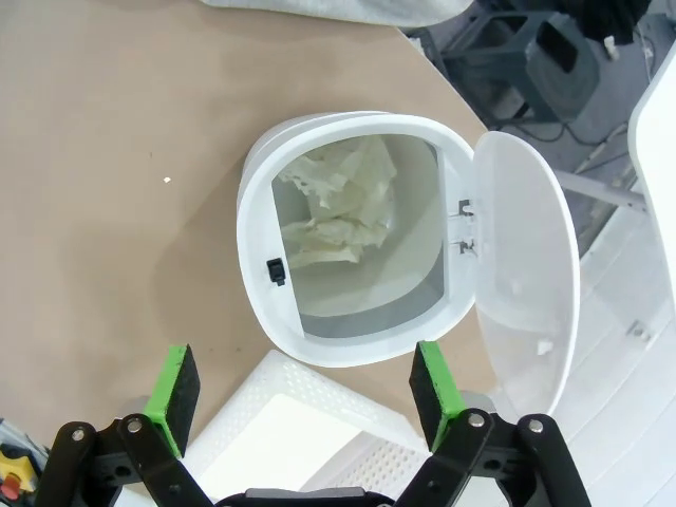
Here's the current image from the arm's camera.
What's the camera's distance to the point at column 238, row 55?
25.3 cm
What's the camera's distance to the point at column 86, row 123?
24.2 cm
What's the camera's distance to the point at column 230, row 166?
28.5 cm
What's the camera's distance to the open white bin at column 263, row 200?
17.2 cm
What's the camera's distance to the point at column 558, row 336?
10.0 cm
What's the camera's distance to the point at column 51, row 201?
25.6 cm
